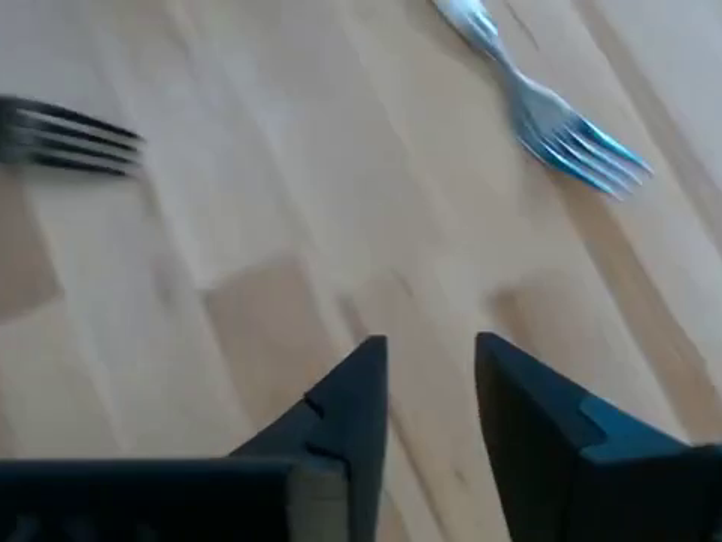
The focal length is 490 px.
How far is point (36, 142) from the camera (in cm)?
17.6
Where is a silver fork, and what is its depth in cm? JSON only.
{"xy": [566, 142], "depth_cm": 18.5}
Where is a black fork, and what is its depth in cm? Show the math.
Pixel: (18, 130)
Edges: (13, 162), (22, 98)
Size in pixels = √((22 - 13)² + (162 - 98)²) = 65 px
Actual size ≈ 2.4 cm
Distance from the camera = focal length × actual size / size in pixels = 490 × 2.4 / 65 = 18.1 cm
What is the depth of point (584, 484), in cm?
5.8
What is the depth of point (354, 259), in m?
0.179
